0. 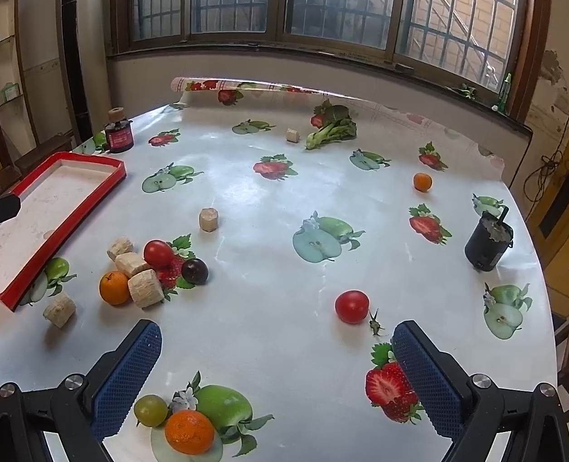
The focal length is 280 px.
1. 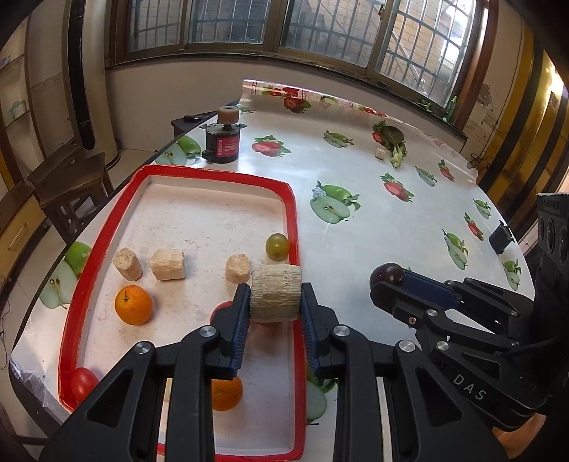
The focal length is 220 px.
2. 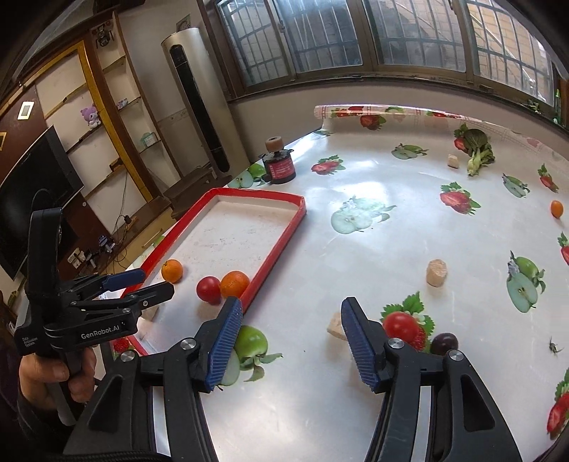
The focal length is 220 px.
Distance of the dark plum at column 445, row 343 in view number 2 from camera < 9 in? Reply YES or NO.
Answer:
YES.
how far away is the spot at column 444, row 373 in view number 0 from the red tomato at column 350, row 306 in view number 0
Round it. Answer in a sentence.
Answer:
That's roughly 7 in.
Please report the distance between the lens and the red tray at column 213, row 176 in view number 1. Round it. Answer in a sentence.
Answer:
It's 11 in away.
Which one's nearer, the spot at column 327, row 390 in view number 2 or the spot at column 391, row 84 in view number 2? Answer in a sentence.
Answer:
The spot at column 327, row 390 in view number 2 is closest.
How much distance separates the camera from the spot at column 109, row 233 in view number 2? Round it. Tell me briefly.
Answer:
Maybe 62 in.
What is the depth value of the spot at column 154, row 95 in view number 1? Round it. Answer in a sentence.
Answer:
It's about 49 in away.
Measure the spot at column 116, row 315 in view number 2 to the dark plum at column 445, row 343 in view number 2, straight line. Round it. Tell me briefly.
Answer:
10 in or so.
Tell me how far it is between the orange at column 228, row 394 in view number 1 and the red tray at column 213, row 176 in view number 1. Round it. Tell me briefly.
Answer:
Straight line: 10 in.
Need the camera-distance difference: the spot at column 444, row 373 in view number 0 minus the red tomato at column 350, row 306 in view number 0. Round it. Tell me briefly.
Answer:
Around -7 in, I think.
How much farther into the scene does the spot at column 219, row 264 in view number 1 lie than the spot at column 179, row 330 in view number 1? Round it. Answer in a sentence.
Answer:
The spot at column 219, row 264 in view number 1 sits 2 in further back.
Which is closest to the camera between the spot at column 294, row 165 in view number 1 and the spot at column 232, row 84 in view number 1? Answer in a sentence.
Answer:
Pretty sure it's the spot at column 294, row 165 in view number 1.
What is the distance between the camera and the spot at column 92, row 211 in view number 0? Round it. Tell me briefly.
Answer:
Approximately 14 in.
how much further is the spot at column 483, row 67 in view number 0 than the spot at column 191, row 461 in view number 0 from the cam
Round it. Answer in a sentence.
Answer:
Depth difference is 33 in.
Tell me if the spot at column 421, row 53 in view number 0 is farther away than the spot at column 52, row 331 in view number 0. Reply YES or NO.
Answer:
YES.
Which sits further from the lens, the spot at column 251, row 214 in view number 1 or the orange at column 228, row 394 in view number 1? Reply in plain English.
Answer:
Looks like the spot at column 251, row 214 in view number 1.
